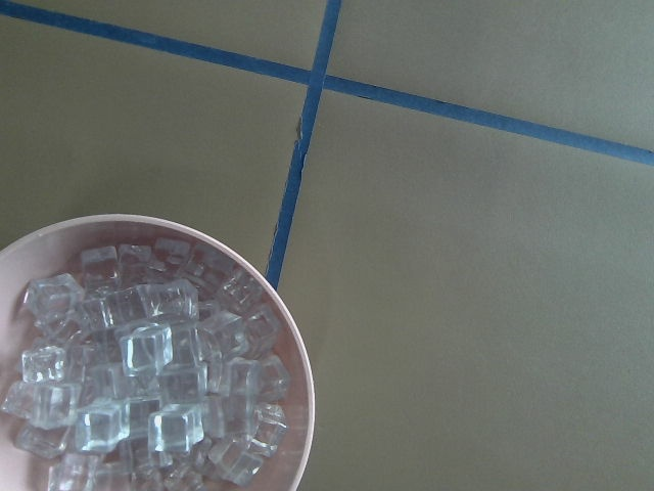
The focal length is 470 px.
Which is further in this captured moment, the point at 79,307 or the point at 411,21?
the point at 411,21

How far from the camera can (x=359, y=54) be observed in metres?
0.337

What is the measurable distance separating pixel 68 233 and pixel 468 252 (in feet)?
0.844

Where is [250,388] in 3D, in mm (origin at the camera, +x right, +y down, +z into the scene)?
(-47, 88, 289)

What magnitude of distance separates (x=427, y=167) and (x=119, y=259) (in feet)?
0.709

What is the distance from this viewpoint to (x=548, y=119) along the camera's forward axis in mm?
341

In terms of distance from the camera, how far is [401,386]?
1.134 ft

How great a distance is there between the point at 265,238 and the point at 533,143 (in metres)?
0.206

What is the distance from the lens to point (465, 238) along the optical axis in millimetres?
343

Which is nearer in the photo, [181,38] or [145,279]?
[145,279]

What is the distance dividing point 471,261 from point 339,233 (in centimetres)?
9.8

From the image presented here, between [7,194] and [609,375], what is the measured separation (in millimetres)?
457

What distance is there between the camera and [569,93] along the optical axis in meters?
0.341

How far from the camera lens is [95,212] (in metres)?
0.337

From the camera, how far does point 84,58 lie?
0.334m

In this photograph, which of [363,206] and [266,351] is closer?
[266,351]

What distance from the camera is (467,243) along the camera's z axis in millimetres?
343

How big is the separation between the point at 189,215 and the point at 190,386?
121mm

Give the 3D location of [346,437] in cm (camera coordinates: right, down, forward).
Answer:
(1.4, 14.1, 34.6)

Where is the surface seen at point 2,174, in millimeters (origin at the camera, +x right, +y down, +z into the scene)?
(-232, -50, 335)

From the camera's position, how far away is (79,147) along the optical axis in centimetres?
33.6
